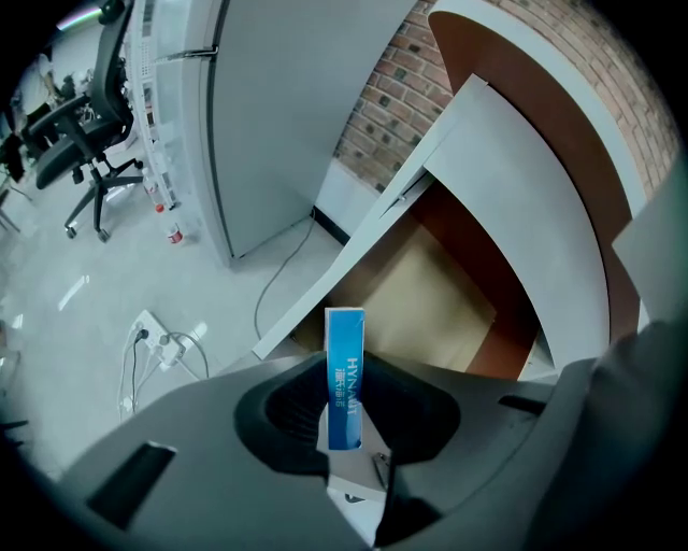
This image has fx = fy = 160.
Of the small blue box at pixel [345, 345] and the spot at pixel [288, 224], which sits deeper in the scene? The spot at pixel [288, 224]
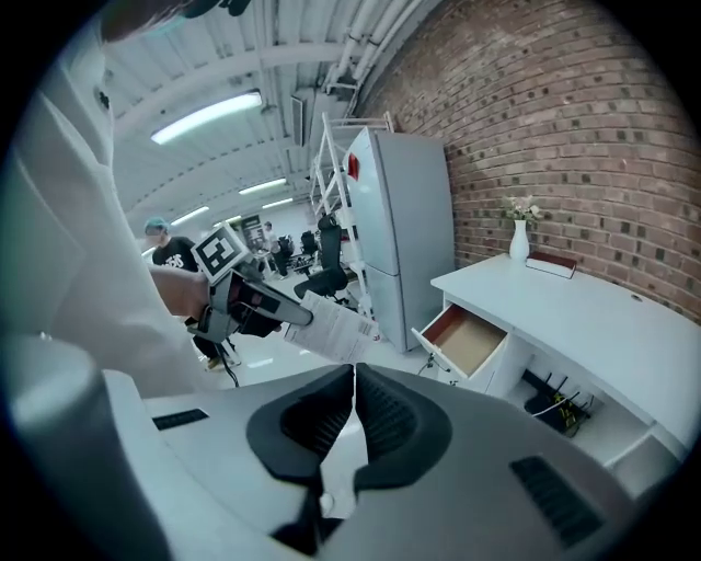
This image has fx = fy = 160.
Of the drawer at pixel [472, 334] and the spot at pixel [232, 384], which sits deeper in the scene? The spot at pixel [232, 384]
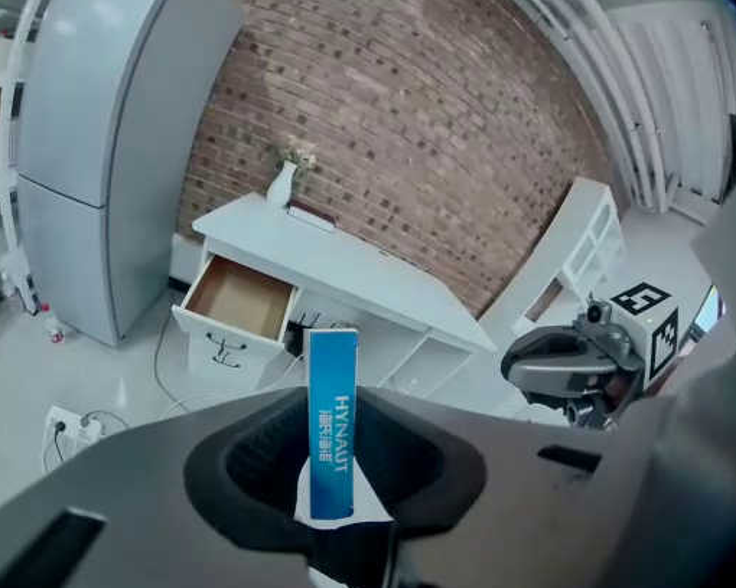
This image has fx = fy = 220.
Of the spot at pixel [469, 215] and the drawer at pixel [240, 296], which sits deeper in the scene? The spot at pixel [469, 215]
